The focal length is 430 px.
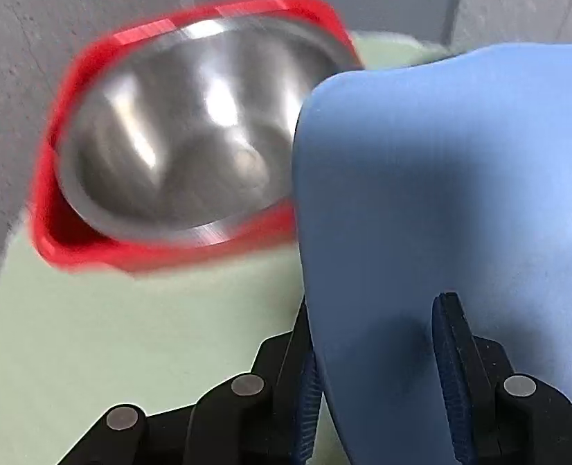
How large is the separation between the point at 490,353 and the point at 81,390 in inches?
11.06

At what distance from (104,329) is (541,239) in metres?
0.28

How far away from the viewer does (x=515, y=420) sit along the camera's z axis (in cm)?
6.5

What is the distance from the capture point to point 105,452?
6.5cm

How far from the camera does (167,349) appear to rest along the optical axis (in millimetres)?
275

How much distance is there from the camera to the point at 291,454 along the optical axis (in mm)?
70

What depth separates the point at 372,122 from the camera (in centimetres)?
13.4

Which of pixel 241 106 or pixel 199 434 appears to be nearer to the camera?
pixel 199 434

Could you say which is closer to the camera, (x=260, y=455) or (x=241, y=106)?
(x=260, y=455)

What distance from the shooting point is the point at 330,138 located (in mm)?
131

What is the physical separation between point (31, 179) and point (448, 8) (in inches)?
38.67

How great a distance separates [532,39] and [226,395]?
877mm

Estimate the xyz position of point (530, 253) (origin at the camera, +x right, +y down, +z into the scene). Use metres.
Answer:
(0.108, 0.012, 0.169)

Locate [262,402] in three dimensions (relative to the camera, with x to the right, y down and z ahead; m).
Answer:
(-0.006, 0.033, 0.078)

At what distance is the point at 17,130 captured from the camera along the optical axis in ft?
2.47

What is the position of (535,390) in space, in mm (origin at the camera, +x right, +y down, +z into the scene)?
(45, 32, 67)

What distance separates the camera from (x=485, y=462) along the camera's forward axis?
6.2 centimetres

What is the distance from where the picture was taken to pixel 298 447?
0.07 metres

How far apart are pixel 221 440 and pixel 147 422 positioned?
1.9 cm

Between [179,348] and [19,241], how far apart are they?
0.20 metres
